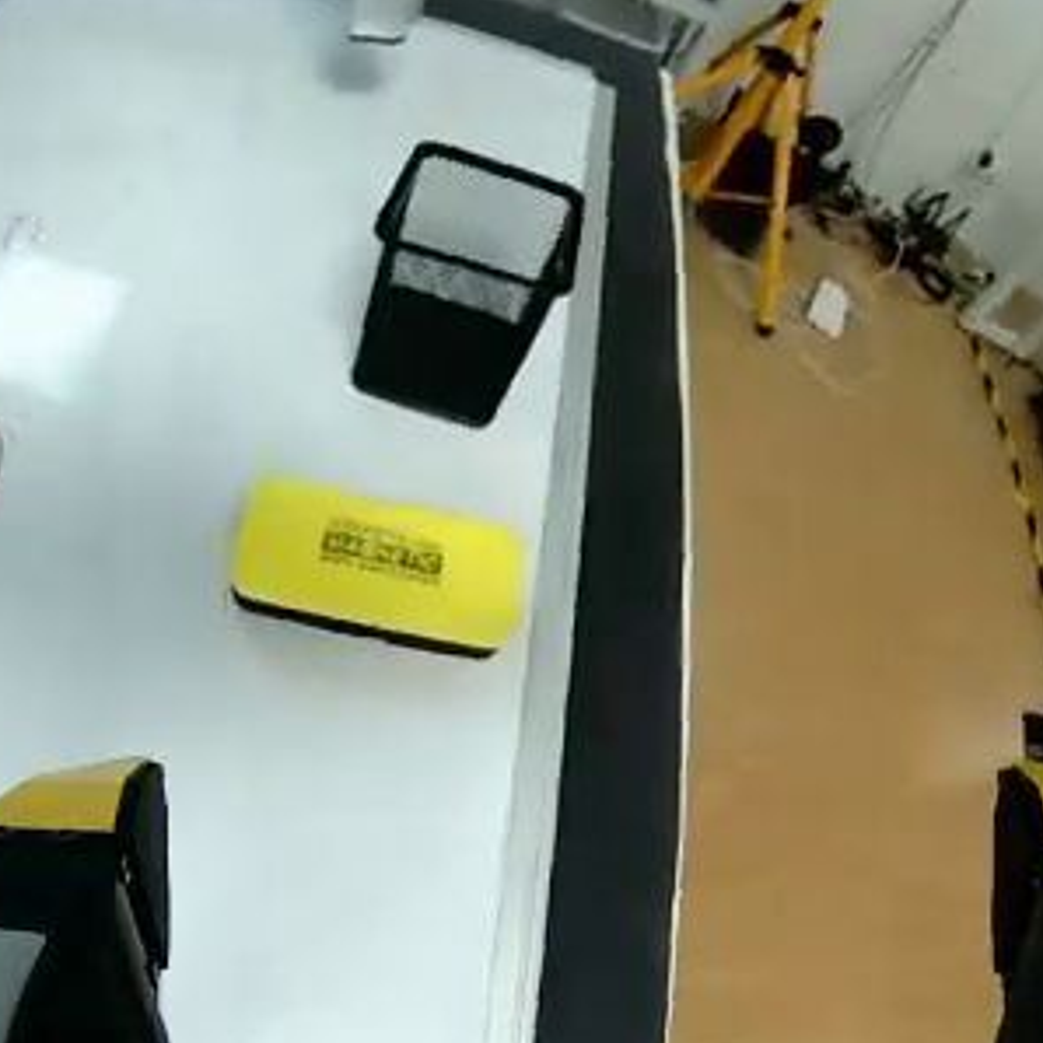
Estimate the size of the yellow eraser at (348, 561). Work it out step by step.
Real size ≈ 11.0 cm
Edge pixels: (238, 537), (522, 601)
Apparent size = sqrt((522 - 238)^2 + (601 - 537)^2) = 291 px
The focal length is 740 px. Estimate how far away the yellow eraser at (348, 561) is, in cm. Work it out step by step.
Distance = focal length * real size / apparent size = 740 * 11.0 / 291 = 28.0 cm
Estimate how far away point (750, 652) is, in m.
1.298
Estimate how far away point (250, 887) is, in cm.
20.4
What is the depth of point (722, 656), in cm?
127.4
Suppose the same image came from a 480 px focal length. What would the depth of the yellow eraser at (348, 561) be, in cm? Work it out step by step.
Distance = focal length * real size / apparent size = 480 * 11.0 / 291 = 18.1 cm
